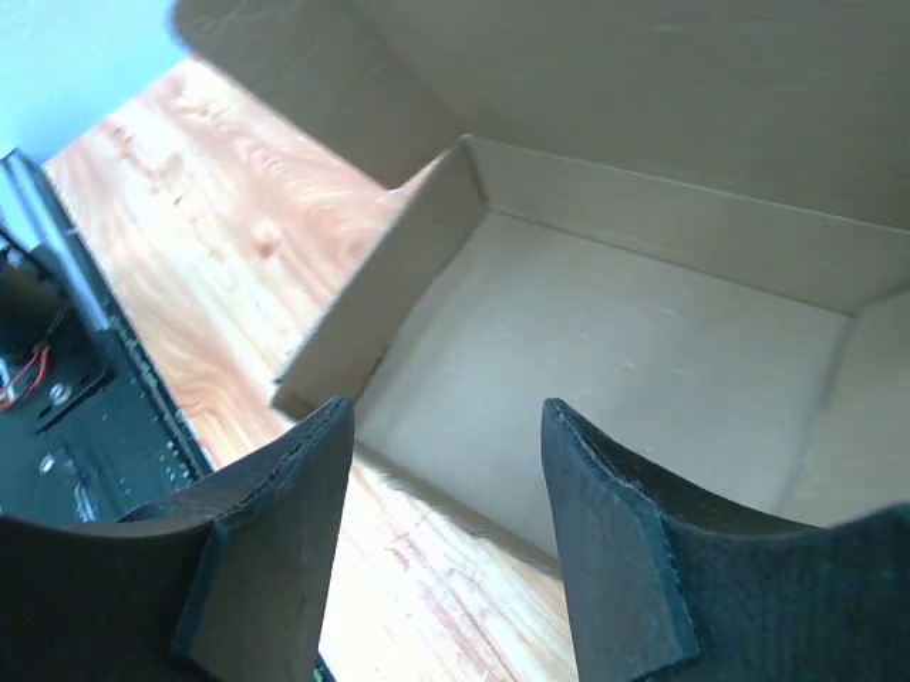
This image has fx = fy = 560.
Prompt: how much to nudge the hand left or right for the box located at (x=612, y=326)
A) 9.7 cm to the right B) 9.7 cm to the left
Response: A)

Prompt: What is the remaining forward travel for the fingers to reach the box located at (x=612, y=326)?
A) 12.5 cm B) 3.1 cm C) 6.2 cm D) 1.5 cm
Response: A)

